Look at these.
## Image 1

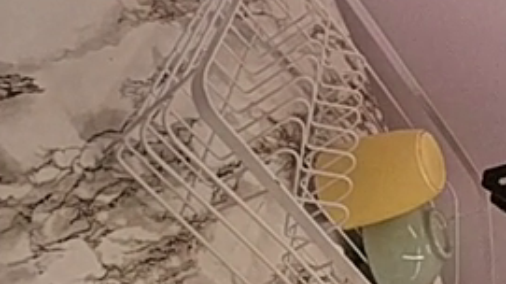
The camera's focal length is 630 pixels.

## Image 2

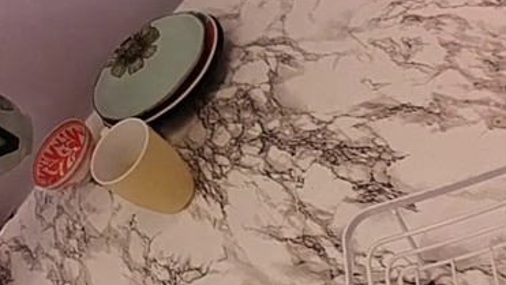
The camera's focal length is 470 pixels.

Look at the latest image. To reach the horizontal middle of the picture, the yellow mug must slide right.
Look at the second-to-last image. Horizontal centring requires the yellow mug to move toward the left.
